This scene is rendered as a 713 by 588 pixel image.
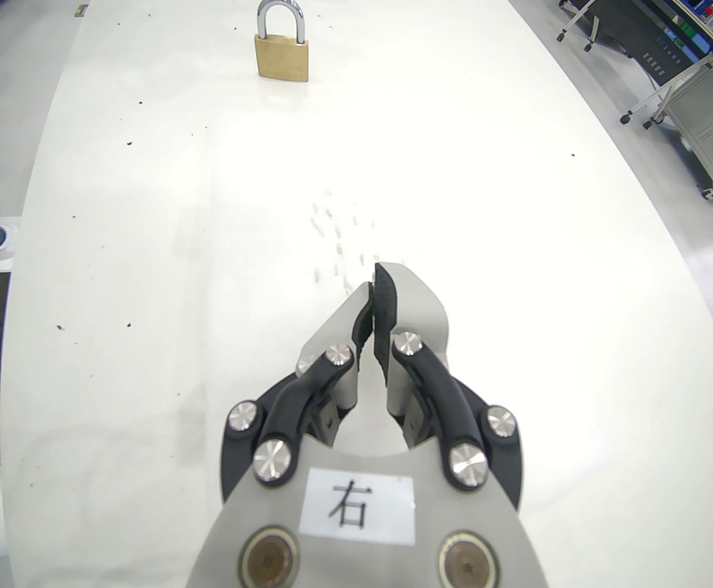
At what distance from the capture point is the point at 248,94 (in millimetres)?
229

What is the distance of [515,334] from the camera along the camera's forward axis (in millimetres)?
195

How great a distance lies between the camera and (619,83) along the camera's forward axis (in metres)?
2.304

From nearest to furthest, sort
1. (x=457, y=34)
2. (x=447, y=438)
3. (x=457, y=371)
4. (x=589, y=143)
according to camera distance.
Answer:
(x=447, y=438)
(x=457, y=371)
(x=589, y=143)
(x=457, y=34)

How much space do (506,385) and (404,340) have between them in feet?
0.461

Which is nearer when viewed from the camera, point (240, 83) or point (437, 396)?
point (437, 396)

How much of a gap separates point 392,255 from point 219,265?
0.120m

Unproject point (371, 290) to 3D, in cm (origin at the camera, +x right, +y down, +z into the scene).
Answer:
(0.4, 0.5, 11.3)

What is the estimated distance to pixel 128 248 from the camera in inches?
6.45

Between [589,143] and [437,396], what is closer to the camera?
[437,396]

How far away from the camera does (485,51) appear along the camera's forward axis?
33.4cm

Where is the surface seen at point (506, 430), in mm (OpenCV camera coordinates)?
(36, 39, 66)

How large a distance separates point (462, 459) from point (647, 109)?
3.667 meters

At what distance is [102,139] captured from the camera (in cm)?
18.8

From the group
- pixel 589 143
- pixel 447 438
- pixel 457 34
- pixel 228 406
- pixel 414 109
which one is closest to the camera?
pixel 447 438

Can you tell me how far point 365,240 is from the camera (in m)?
0.196

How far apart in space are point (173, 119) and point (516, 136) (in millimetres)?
330

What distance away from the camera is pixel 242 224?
0.183 meters

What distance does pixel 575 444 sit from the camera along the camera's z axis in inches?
6.85

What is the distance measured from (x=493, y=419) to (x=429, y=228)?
0.164 meters

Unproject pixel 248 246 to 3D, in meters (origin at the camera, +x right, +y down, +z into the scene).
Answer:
(-0.077, -0.021, 0.178)

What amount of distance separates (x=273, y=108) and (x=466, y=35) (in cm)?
30.1

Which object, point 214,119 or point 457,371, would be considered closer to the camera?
point 457,371
